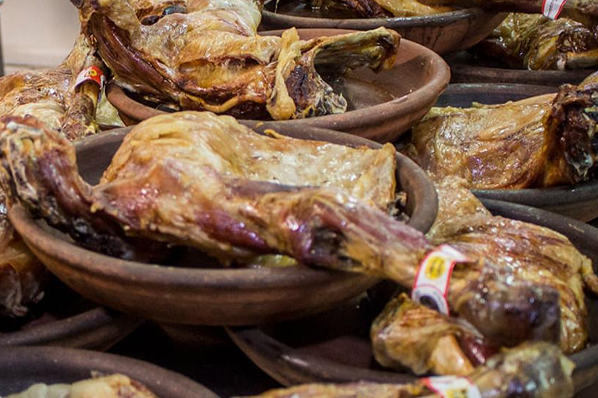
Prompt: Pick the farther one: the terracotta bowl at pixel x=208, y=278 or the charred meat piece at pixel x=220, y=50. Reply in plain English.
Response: The farther one is the charred meat piece.

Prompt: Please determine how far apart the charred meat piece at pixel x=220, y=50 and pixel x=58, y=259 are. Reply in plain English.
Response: Looks like 33.0 centimetres.

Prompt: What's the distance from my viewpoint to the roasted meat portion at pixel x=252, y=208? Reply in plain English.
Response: 104.2 centimetres or so.

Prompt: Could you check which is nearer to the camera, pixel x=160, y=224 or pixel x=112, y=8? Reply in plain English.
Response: Pixel x=160, y=224 sits closer.

